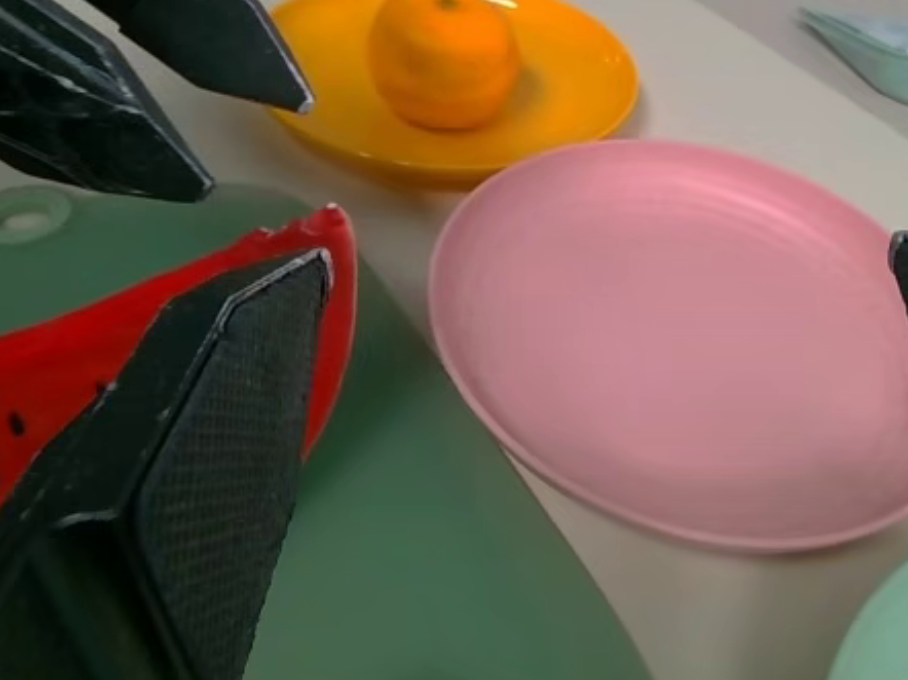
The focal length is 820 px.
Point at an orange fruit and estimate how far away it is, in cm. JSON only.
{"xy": [442, 46], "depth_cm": 37.0}
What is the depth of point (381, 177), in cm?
35.7
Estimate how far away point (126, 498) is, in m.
0.057
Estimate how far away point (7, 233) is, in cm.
29.5
